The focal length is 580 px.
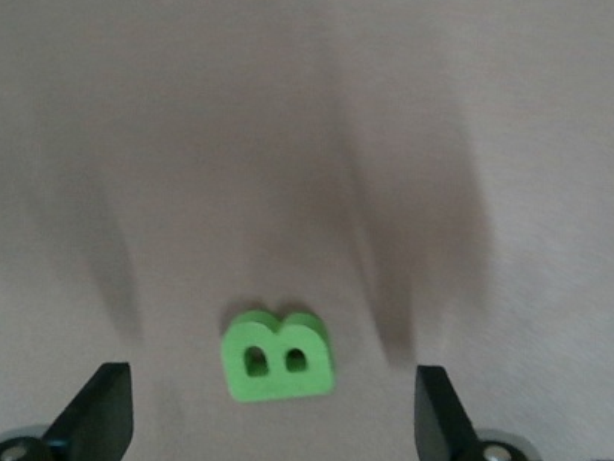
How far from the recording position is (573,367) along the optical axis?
0.542ft

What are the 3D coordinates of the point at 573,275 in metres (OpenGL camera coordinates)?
(0.073, -0.012, -0.158)

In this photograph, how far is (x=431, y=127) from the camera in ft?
0.500

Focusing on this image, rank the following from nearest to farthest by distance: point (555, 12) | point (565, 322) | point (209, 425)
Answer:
point (555, 12)
point (565, 322)
point (209, 425)

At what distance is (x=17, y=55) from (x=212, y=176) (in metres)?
0.066

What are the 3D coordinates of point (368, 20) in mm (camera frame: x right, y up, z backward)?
(16, 55, -147)

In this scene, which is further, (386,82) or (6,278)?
(6,278)

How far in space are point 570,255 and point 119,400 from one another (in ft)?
0.408

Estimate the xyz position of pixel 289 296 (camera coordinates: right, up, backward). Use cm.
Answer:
(-0.5, -1.9, -17.1)

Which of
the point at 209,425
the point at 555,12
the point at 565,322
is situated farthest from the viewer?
the point at 209,425

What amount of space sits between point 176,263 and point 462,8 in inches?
4.21

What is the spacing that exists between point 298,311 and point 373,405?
36 mm

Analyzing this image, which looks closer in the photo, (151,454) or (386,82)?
(386,82)

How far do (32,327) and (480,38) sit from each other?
0.522 feet

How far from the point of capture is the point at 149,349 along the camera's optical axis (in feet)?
0.595

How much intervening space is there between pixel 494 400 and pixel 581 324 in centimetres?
3.3

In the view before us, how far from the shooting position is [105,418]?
0.454 feet

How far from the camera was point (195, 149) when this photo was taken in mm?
162

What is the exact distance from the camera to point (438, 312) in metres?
0.166

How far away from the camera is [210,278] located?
17.2cm

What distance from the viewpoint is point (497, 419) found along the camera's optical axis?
0.173 m

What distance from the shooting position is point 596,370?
16.5cm
